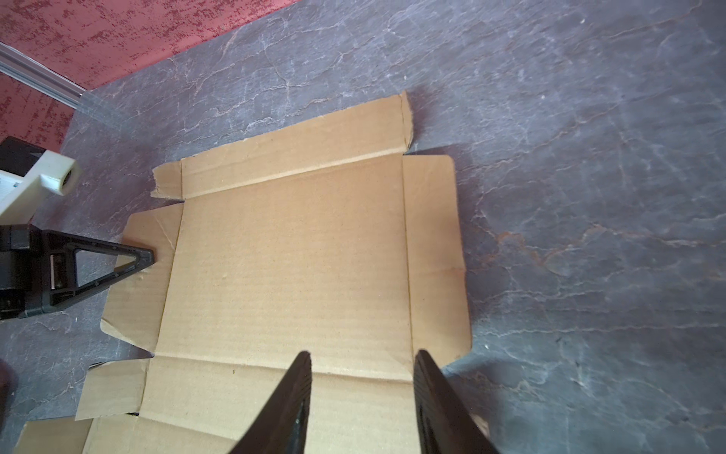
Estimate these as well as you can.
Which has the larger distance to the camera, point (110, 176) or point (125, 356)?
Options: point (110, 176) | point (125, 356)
point (110, 176)
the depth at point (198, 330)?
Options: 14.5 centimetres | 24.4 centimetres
24.4 centimetres
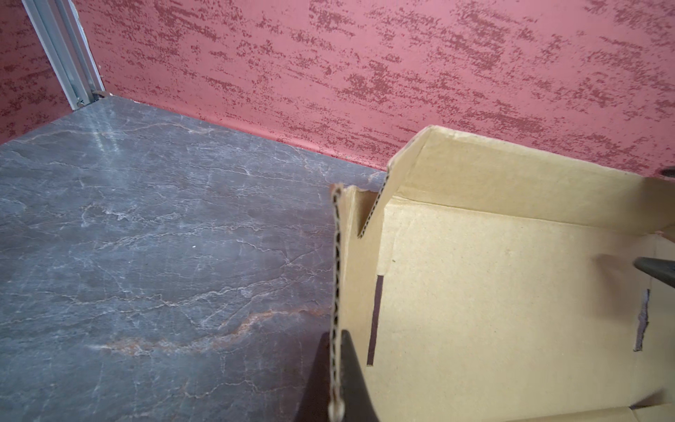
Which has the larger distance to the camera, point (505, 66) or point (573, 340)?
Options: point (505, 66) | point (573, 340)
point (505, 66)
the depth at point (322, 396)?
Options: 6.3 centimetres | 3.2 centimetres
6.3 centimetres
